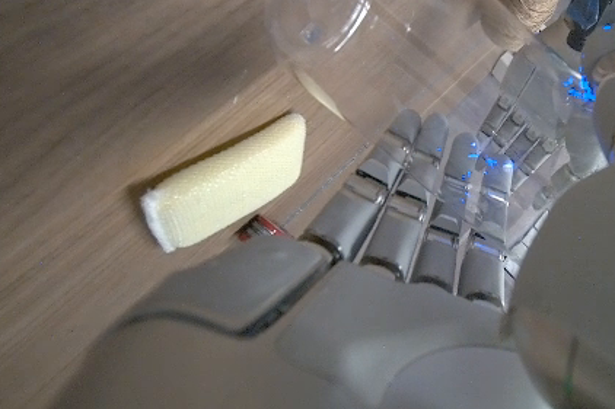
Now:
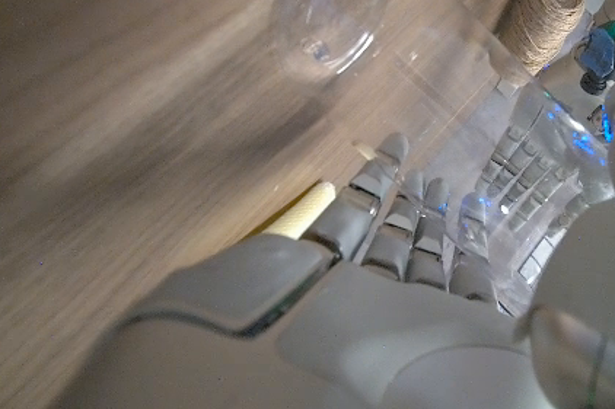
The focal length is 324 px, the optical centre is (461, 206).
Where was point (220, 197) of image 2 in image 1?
[164, 81]
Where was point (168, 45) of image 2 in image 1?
out of view
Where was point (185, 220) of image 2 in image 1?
[119, 96]
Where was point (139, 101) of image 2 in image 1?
out of view
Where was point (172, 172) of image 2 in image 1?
[94, 13]
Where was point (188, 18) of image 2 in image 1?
out of view
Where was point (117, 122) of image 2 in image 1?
out of view
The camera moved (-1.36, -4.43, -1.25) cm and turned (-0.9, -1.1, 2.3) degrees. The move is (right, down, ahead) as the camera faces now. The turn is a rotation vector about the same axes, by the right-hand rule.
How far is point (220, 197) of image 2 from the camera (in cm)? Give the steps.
Same point in image 1: (164, 81)
Lens distortion: small, but non-square pixels can throw off triangulation
Depth by eye ≈ 15.9 cm
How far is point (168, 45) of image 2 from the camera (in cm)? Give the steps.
Same point in image 1: out of view, so can't triangulate
Depth by eye ≈ 8.9 cm
